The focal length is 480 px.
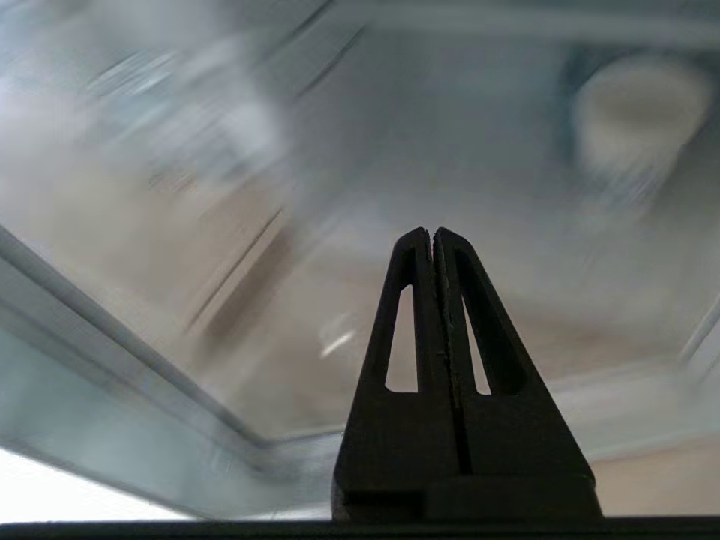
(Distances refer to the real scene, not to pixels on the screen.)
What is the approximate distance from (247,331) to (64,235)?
1.003 ft

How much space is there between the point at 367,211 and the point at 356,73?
16.7 centimetres

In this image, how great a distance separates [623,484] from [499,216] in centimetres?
21.7

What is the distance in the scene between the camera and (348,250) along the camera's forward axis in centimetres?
47.2

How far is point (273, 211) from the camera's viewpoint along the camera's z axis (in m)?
0.507

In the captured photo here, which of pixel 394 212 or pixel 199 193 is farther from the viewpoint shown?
pixel 199 193

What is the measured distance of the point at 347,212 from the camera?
1.541 feet

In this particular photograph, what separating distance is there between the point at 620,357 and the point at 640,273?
67 millimetres

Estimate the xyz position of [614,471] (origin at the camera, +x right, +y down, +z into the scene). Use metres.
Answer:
(0.175, 0.138, 0.322)

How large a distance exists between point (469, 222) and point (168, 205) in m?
0.371

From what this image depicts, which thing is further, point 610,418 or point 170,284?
point 170,284

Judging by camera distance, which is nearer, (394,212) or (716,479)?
(716,479)

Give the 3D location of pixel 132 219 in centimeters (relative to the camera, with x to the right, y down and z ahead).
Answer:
(-27.0, -6.1, 60.0)

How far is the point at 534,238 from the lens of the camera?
382 millimetres

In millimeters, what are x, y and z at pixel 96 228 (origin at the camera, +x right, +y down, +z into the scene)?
(-315, -50, 607)

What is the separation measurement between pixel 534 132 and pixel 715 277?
19.7 cm

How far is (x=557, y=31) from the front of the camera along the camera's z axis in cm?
42.9

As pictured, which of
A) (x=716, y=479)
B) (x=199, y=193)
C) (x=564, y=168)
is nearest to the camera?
(x=716, y=479)

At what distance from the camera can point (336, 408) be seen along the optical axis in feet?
1.347

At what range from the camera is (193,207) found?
584mm

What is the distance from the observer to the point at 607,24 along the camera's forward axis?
341mm

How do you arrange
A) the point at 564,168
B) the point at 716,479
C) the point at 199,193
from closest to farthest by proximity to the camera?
the point at 716,479
the point at 564,168
the point at 199,193

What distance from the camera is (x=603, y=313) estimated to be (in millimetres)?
362
